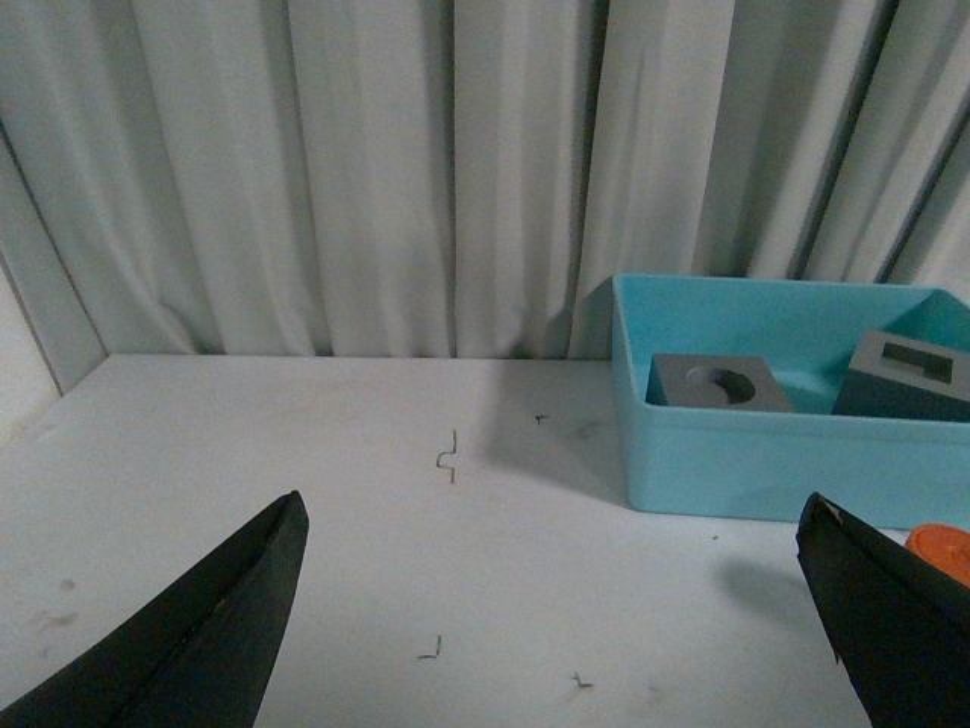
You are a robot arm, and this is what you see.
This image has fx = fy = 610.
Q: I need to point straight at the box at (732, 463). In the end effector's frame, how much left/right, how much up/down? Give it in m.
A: right by 0.164, down by 0.195
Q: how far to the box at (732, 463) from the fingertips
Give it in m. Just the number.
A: 0.360
